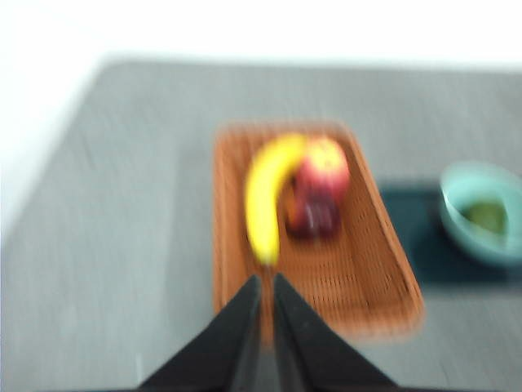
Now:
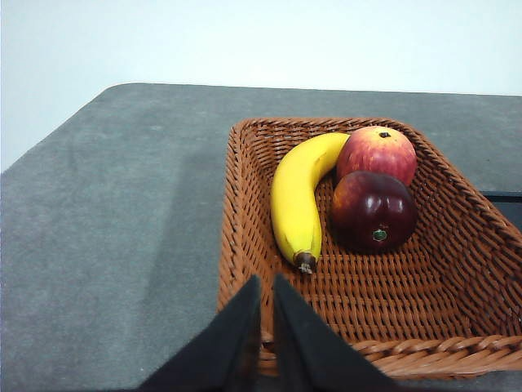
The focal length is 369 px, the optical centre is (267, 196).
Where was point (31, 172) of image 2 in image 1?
[61, 172]
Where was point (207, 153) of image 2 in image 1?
[197, 147]
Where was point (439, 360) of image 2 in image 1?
hidden
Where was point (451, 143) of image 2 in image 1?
[395, 131]
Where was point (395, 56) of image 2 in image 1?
[363, 34]
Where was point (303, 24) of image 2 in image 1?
[279, 5]
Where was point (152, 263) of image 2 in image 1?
[166, 253]
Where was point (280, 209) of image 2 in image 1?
[252, 219]
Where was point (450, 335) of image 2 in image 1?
[351, 302]
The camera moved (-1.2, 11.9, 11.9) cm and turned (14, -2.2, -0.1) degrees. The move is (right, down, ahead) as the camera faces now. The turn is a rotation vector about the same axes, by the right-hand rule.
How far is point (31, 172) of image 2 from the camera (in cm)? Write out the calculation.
Same point in image 1: (61, 172)
Lens distortion: small
Without the rotation = (61, 172) rotated by (-14, 2.2, 0.1) degrees = (77, 262)
Parallax in y = 262 − 172 = 90 px
Pixels from centre = 262 − 196 = 66 px
Depth = (focal length × move down − pixels from centre × move ahead) ÷ parallax = (369 × 11.9 − 66 × 11.9) ÷ 90 = (4391.1 − 785.4) ÷ 90 = 3605.7 ÷ 90 = 40.1 cm
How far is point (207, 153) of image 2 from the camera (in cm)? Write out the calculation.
Same point in image 1: (197, 147)
Lens distortion: small
Without the rotation = (197, 147) rotated by (-14, 2.2, 0.1) degrees = (212, 238)
Parallax in y = 238 − 153 = 85 px
Pixels from centre = 238 − 196 = 42 px
Depth = (focal length × move down − pixels from centre × move ahead) ÷ parallax = (369 × 11.9 − 42 × 11.9) ÷ 85 = (4391.1 − 499.8) ÷ 85 = 3891.3 ÷ 85 = 45.8 cm
